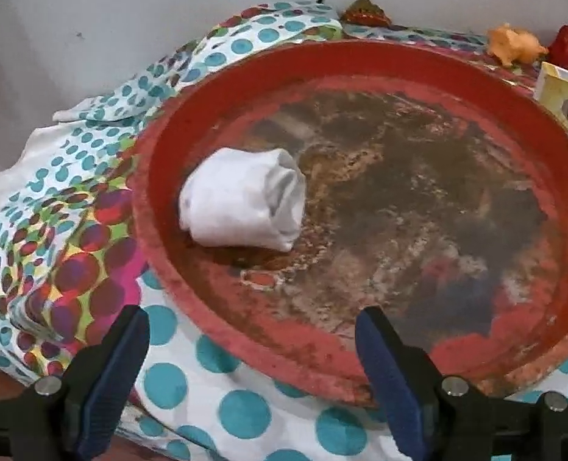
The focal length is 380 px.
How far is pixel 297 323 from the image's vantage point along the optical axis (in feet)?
0.631

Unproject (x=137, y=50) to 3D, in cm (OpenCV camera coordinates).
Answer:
(-25.9, -32.3, 57.9)

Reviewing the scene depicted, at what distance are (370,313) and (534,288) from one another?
0.511ft

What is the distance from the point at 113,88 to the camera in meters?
0.654

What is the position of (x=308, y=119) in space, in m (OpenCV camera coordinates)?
(0.021, -0.094, 0.308)

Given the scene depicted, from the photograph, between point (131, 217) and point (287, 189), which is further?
point (131, 217)

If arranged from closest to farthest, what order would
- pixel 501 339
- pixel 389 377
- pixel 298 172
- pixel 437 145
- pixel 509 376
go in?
pixel 389 377, pixel 509 376, pixel 501 339, pixel 298 172, pixel 437 145

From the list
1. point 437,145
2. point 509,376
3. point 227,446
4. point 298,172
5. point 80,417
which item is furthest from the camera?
point 437,145

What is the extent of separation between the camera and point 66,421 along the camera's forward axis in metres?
0.063

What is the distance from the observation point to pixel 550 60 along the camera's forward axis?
1.200 ft

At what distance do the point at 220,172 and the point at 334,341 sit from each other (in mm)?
108

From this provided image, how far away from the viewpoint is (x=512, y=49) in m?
0.349

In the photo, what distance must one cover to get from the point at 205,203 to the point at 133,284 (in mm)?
69

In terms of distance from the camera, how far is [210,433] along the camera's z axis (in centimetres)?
15.9

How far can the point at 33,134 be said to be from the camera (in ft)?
1.773

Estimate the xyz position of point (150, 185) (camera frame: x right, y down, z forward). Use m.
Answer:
(-0.081, -0.027, 0.217)

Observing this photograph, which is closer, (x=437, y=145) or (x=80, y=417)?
(x=80, y=417)

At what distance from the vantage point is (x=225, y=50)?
0.383 metres

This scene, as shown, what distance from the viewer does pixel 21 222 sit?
1.271ft

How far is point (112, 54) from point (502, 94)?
64.0 cm

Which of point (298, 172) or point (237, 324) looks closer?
point (237, 324)

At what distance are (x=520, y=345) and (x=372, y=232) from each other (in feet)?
0.378

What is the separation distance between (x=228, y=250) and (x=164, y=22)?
1.618 feet
